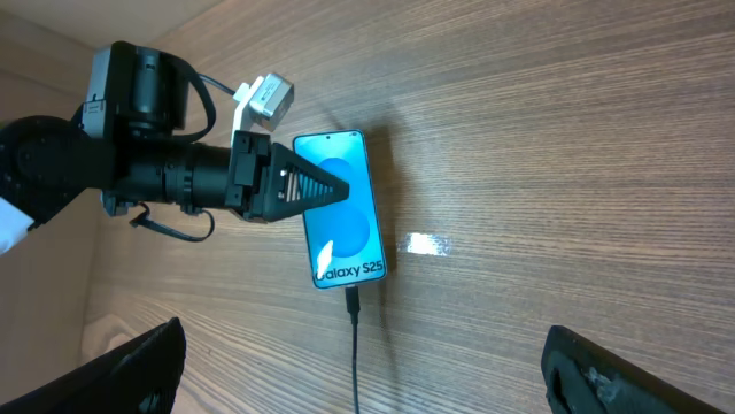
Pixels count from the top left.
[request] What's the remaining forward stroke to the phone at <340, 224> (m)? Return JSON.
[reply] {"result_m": 0.230}
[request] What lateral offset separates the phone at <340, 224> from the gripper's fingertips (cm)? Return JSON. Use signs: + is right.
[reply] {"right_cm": -2.3}
